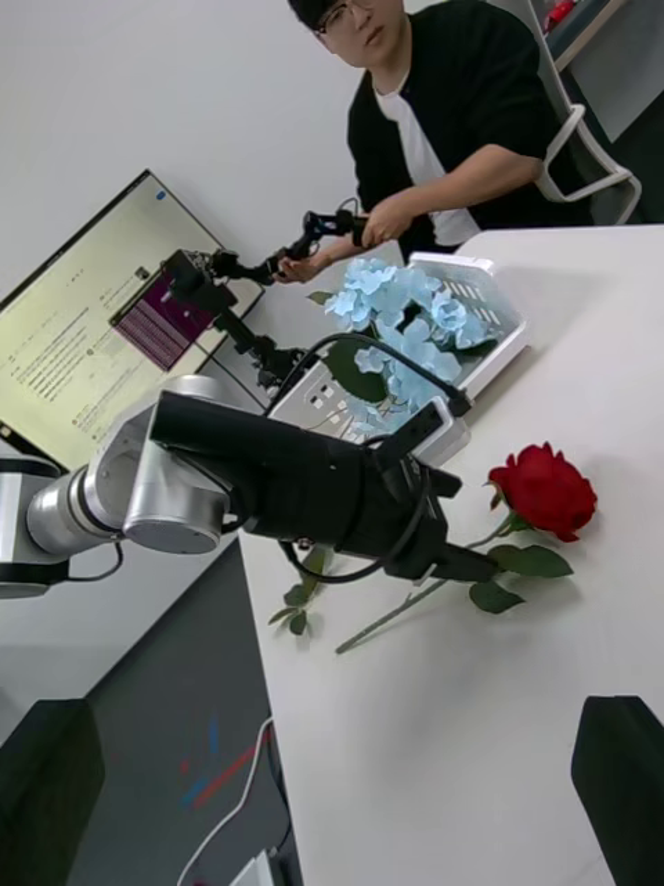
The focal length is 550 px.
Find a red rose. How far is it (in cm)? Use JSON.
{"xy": [540, 487], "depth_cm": 44.5}
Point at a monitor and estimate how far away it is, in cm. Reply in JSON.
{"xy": [103, 321], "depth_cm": 196.5}
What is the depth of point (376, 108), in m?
1.156
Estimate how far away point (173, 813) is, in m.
1.782
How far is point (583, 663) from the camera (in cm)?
39.3
